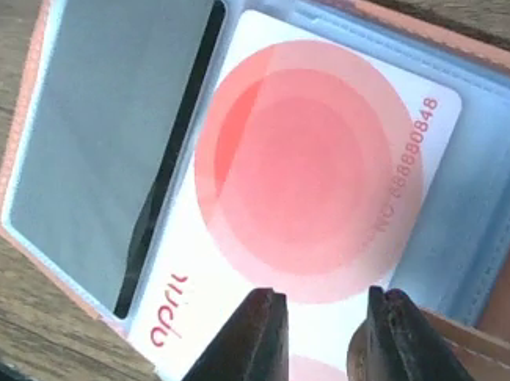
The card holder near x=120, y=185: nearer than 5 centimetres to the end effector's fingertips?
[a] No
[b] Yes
[a]
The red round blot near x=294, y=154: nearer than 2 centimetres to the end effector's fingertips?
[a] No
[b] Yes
[a]
